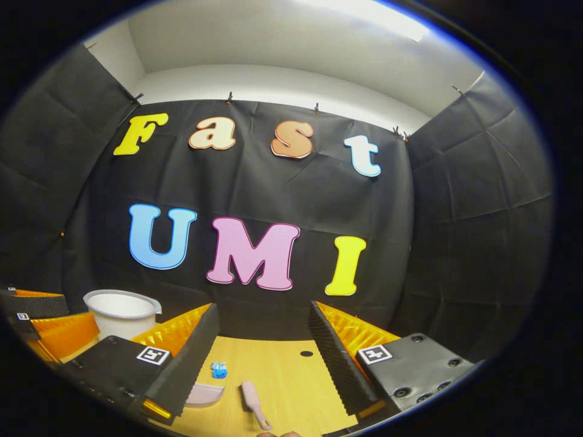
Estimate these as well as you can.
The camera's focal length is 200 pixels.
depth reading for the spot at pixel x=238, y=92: 913 millimetres
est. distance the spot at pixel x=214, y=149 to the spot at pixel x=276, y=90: 699 millimetres
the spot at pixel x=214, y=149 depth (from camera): 754 millimetres
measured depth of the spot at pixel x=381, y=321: 773 millimetres
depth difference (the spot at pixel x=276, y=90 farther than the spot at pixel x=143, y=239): 397 millimetres
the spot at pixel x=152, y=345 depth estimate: 56 millimetres
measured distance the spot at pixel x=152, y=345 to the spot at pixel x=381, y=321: 1031 millimetres
